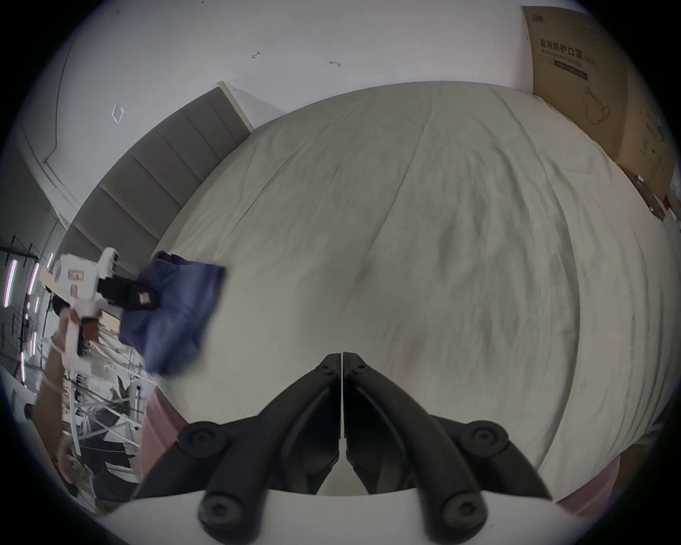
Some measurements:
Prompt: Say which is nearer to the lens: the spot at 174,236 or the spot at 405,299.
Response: The spot at 405,299

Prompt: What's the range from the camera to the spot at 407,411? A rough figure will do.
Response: 5 centimeters

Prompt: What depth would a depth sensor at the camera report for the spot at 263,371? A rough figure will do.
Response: 18 centimeters

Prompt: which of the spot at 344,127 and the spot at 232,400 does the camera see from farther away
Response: The spot at 344,127

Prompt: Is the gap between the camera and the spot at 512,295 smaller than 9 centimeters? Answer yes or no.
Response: No

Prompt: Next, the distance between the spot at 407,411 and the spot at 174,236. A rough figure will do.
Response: 69 centimeters

